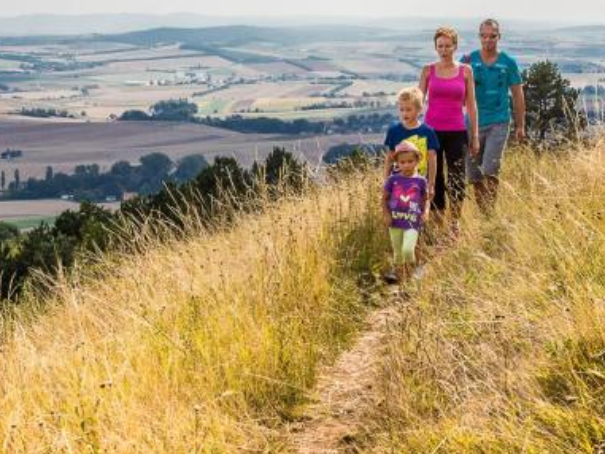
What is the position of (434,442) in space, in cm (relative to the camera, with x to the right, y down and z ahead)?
(55, 90, 329)

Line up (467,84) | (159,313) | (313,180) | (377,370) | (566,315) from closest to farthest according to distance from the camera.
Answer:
1. (566,315)
2. (377,370)
3. (159,313)
4. (467,84)
5. (313,180)

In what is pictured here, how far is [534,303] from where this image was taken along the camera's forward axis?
4272 mm

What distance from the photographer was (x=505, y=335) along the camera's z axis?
12.6ft

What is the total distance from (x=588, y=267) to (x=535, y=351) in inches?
38.4

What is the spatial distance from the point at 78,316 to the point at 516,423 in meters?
3.52

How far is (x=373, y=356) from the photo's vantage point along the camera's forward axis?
4885 millimetres

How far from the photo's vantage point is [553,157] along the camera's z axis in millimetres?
8832

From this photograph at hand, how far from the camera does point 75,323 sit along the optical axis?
598cm

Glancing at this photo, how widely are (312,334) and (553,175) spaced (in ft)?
13.8

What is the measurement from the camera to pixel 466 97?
7019mm

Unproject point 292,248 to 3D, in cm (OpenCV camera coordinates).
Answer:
(-8, 17, 637)

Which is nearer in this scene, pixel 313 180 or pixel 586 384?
pixel 586 384

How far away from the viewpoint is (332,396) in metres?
4.43

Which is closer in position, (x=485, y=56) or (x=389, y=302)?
(x=389, y=302)

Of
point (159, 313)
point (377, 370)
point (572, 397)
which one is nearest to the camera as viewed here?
point (572, 397)

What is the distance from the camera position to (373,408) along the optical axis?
3901mm

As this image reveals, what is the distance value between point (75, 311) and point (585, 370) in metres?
3.90

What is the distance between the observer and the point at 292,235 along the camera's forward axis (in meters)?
6.70

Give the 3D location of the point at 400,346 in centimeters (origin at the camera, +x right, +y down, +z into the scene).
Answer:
(54, 65, 426)

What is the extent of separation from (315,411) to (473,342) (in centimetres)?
95

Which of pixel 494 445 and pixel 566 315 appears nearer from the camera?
pixel 494 445

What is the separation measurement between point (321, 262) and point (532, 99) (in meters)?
12.1
